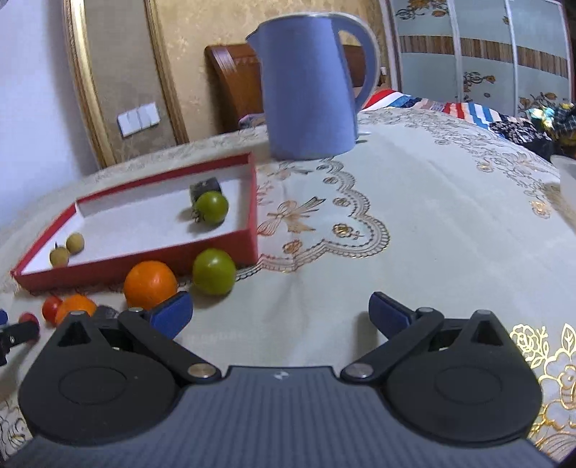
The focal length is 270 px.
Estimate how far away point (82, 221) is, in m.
0.355
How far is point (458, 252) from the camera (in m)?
0.180
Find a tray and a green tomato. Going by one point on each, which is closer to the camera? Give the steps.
Tray: pixel (140, 220), depth ≈ 31.5 cm
Green tomato: pixel (212, 269), depth ≈ 17.7 cm
Compare the depths: 17.7 < 31.5
Closer: green tomato
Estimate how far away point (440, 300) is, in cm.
14.8
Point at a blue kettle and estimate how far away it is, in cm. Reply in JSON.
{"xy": [310, 106], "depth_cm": 36.3}
